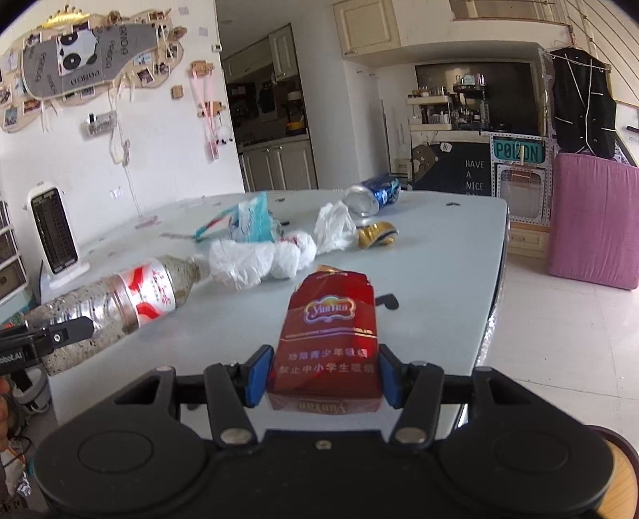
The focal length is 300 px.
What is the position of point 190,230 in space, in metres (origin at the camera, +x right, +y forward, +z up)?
(-0.312, 0.624, 0.108)

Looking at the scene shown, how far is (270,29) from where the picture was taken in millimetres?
1908

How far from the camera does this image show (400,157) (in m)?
2.405

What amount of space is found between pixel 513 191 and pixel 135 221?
6.758 feet

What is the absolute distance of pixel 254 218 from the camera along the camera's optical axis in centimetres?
34.8

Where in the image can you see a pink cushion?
[595, 224]

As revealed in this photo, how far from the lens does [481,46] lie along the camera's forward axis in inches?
52.09

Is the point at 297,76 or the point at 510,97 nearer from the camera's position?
the point at 510,97

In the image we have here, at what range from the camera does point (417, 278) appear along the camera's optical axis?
0.932 ft

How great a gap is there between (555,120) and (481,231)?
1647 millimetres

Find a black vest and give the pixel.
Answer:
(583, 104)

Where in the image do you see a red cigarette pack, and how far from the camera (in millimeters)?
(330, 335), 125 millimeters

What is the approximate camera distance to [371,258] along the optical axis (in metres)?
0.341

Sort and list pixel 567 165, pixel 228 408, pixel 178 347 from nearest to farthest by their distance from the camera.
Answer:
pixel 228 408 < pixel 178 347 < pixel 567 165

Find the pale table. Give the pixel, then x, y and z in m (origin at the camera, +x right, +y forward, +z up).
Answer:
(439,256), at (0.128, 0.322, 0.024)

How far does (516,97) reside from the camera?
5.184 ft

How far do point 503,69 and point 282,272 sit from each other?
2393 mm

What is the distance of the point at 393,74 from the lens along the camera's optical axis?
6.749ft

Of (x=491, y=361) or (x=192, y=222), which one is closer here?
(x=192, y=222)

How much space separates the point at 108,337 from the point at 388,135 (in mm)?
2625

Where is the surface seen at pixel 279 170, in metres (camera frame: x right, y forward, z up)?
(-0.451, 2.690, 1.020)

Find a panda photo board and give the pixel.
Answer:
(86, 60)
